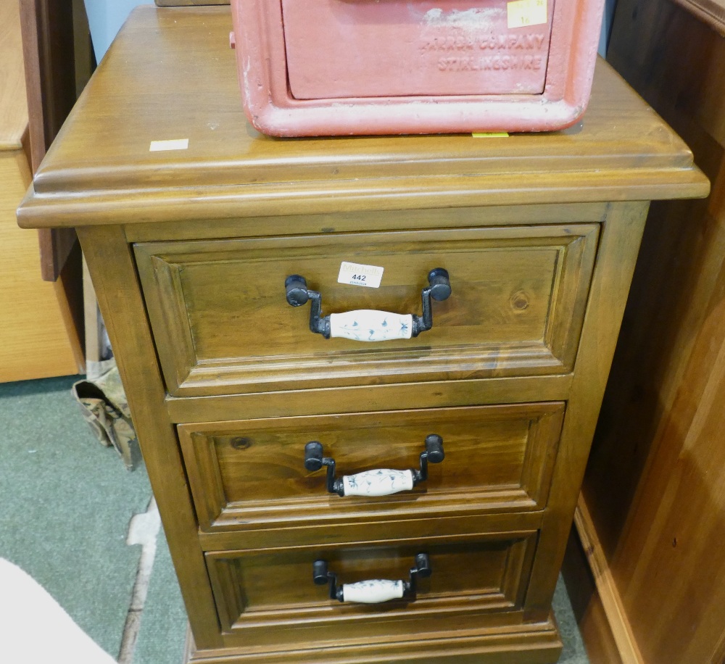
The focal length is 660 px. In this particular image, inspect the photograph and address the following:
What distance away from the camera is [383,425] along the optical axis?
73 centimetres

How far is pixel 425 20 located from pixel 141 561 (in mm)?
996

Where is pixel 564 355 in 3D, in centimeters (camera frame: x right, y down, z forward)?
(21, 2, 68)

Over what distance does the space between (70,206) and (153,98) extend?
17 centimetres

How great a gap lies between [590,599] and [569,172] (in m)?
0.75

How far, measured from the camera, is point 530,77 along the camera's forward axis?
0.56 meters

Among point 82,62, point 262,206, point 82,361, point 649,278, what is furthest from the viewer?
point 82,361

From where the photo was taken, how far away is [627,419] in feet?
3.08

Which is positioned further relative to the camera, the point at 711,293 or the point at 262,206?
the point at 711,293

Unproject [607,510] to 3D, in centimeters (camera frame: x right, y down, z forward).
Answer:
(38, 27, 101)

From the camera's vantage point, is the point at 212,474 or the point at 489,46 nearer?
the point at 489,46

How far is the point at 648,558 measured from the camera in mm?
873

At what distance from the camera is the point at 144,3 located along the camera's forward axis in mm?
999

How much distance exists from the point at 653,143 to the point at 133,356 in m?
0.51

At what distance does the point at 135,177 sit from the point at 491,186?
289 mm

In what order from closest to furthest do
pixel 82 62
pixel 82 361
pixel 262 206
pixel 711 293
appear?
pixel 262 206 → pixel 711 293 → pixel 82 62 → pixel 82 361

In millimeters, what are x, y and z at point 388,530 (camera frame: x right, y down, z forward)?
(32, 247, 822)

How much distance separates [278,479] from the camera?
773mm

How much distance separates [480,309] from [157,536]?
82 centimetres

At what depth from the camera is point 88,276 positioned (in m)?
1.26

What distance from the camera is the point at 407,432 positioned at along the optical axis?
0.74m

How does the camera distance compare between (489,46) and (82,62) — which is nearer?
(489,46)

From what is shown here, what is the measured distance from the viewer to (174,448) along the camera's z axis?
2.34ft
